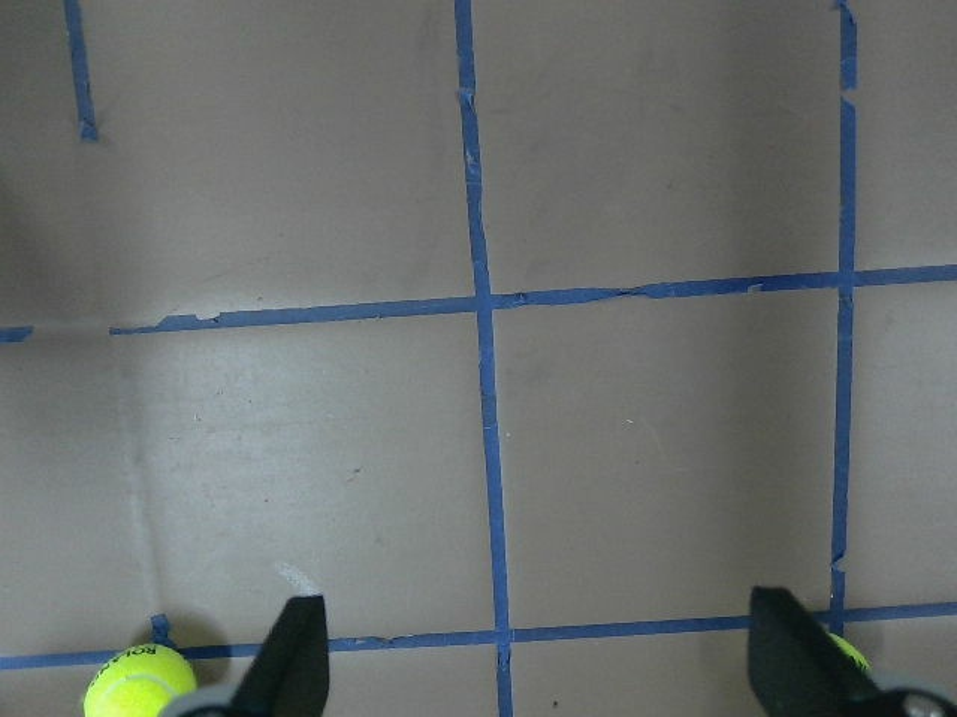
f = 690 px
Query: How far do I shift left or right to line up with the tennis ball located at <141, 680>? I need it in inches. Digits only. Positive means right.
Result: -9.2
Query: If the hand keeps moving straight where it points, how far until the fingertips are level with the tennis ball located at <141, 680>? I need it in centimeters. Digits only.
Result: 27.2
